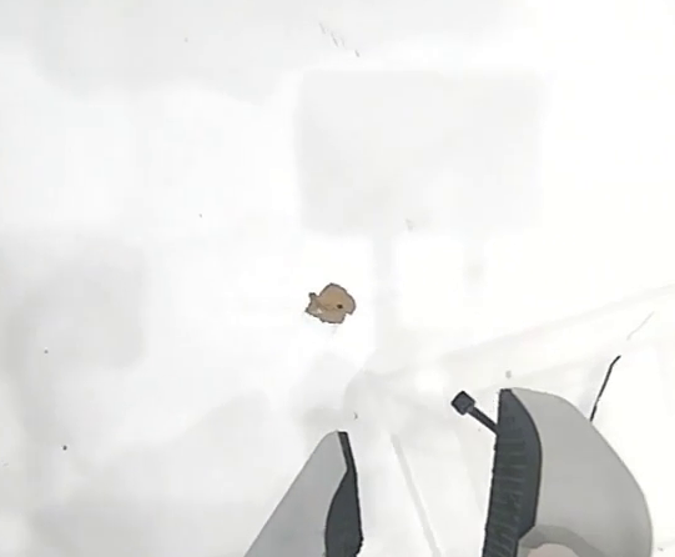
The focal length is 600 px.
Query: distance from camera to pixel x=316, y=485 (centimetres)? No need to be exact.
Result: 11 centimetres
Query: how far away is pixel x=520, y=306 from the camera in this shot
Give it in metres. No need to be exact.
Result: 0.18 metres
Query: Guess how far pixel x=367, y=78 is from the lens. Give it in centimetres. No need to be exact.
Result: 18 centimetres
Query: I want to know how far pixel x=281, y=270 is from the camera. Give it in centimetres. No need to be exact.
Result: 18 centimetres
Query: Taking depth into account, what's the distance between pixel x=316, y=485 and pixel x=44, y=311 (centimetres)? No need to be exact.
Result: 11 centimetres
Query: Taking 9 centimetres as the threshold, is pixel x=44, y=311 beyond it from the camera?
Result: Yes
